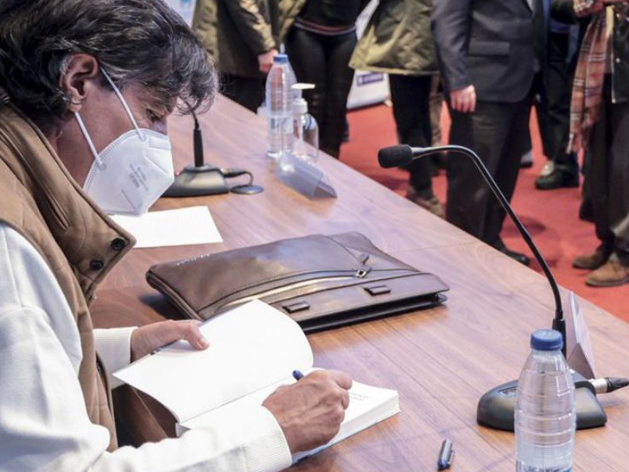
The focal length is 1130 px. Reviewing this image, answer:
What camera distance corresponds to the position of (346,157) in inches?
258

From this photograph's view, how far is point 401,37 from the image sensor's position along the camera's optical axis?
499 cm

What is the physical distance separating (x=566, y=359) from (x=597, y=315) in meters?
0.45

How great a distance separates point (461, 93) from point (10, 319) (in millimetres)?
3115

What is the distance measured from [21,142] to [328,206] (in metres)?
1.34

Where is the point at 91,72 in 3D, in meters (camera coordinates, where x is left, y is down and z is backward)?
(0.29, -0.21, -1.52)

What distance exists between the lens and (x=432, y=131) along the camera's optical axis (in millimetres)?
5550

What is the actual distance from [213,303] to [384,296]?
31 cm

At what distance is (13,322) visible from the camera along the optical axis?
50.2 inches

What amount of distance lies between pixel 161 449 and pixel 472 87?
3.05m

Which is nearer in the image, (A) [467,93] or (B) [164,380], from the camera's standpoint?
(B) [164,380]

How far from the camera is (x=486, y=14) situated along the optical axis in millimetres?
4182

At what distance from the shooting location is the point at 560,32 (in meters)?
5.32

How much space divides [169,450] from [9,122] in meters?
0.45

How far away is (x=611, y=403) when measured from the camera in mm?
1693

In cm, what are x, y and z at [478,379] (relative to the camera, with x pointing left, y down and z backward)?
(-26, 23, -178)

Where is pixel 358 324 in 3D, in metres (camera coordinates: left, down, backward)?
(-0.08, 0.16, -2.01)

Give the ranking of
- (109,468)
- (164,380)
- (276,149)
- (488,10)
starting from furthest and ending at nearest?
(488,10)
(276,149)
(164,380)
(109,468)

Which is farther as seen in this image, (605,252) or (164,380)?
(605,252)

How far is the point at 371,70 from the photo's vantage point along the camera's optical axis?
5022 mm

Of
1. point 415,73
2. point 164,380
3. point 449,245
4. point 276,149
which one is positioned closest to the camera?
point 164,380

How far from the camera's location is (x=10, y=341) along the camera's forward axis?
4.16 feet

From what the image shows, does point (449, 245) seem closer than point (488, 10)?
Yes
